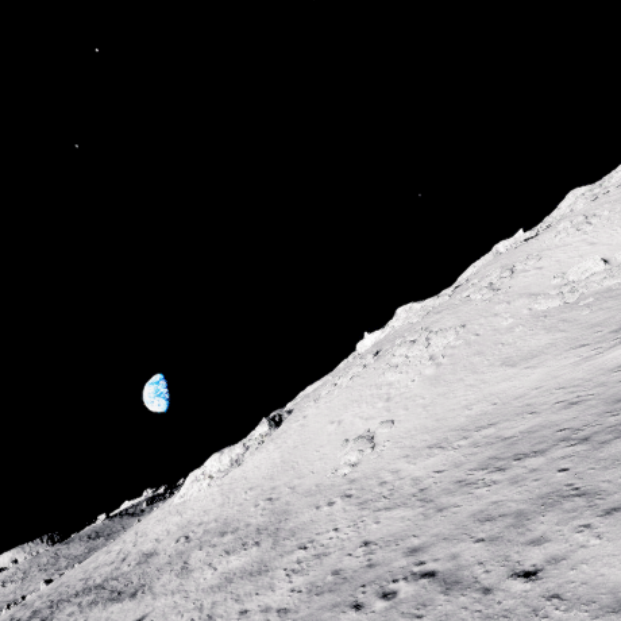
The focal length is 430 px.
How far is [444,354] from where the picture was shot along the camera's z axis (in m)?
32.8

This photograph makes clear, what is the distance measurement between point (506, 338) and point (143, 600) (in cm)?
2732

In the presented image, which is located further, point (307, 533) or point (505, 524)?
point (307, 533)

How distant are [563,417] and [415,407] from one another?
1302 centimetres

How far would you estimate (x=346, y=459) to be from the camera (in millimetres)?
26473

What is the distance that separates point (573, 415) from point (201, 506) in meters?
32.9

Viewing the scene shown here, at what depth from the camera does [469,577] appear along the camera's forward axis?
32.6 feet

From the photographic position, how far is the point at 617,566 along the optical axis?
7.65 meters

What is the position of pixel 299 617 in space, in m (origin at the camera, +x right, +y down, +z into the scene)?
(-0.34, 9.73, 13.12)

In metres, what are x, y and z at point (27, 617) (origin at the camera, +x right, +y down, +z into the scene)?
(-21.79, 23.91, 33.18)

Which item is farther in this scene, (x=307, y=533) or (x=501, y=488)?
(x=307, y=533)

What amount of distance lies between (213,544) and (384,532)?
50.9 feet

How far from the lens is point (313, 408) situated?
1703 inches

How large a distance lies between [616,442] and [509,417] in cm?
746

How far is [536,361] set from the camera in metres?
23.9

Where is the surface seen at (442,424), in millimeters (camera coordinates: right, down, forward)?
(7489, 6556, 23776)

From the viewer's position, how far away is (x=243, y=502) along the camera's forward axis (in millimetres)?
31453

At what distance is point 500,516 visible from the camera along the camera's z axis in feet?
38.7

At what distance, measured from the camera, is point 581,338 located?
23.2 metres

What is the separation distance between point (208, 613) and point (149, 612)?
5.88 meters

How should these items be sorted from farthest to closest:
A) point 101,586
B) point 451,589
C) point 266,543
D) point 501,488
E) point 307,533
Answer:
point 101,586
point 266,543
point 307,533
point 501,488
point 451,589

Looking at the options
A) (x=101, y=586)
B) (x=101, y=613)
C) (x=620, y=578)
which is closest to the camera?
(x=620, y=578)
